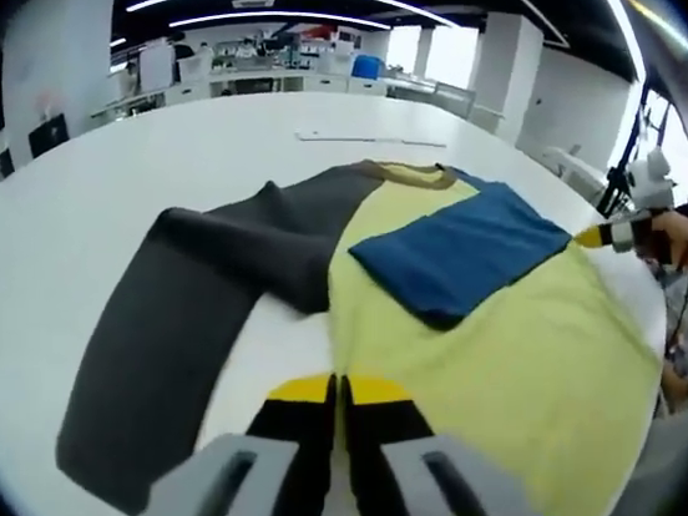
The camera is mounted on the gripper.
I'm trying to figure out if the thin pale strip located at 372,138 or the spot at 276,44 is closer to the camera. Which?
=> The thin pale strip located at 372,138, by the look of it.
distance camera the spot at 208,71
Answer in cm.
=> About 152.6 cm from the camera.
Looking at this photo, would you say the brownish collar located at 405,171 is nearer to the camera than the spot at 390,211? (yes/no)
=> no
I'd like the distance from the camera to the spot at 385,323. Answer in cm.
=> 15.4 cm or so.
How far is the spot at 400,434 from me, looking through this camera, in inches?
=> The spot at 400,434 sits about 2.7 in away.
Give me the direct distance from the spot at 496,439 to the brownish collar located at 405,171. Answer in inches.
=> Estimated: 11.9 in.
